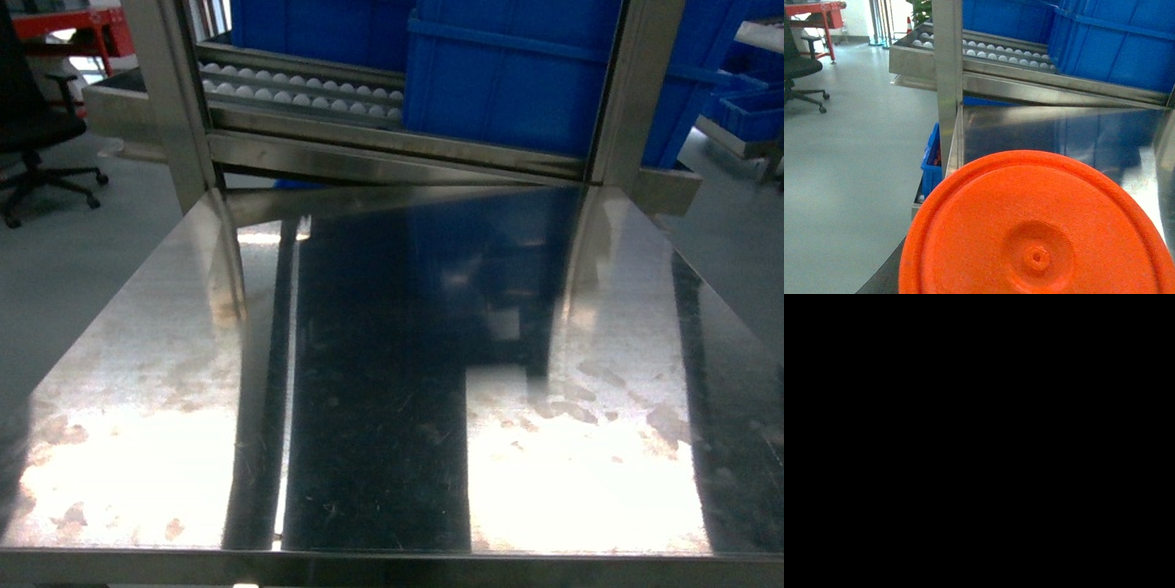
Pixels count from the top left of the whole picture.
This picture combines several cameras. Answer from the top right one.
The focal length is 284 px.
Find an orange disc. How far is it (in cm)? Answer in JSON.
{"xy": [1034, 241], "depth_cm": 7.0}
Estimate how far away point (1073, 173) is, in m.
0.071
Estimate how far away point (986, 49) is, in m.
1.051
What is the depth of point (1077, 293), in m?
0.065
